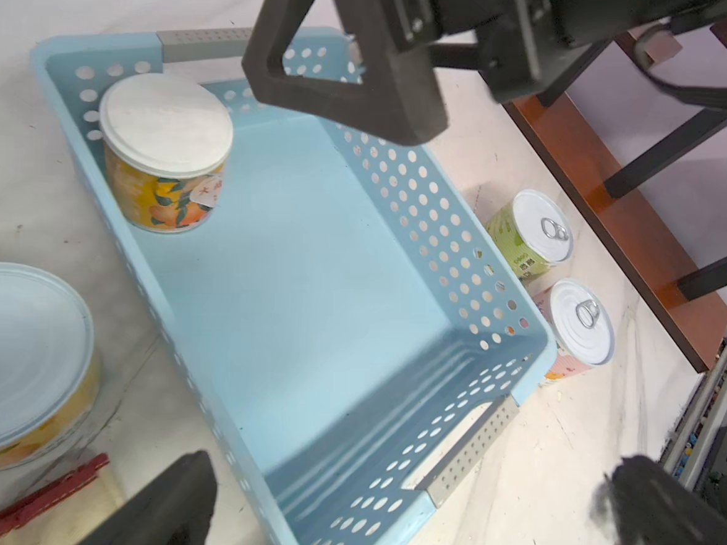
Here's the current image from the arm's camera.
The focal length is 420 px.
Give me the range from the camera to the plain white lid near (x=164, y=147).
24.4 centimetres
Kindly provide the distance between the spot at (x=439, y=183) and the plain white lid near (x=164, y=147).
18.5 centimetres
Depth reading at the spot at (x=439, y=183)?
32.1 centimetres
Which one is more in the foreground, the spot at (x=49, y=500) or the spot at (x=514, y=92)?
The spot at (x=514, y=92)
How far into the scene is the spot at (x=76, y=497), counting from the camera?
22.1 centimetres
